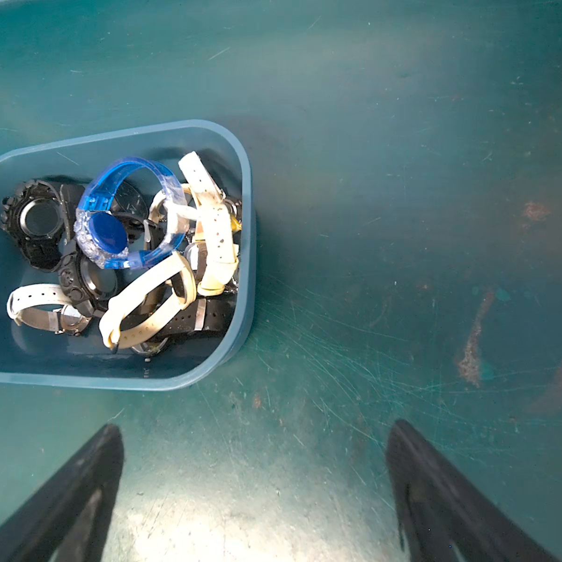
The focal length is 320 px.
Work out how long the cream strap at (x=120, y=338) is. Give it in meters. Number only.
0.074
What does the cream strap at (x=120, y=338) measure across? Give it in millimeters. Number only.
36
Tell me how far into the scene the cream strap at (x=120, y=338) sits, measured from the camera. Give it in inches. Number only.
8.7
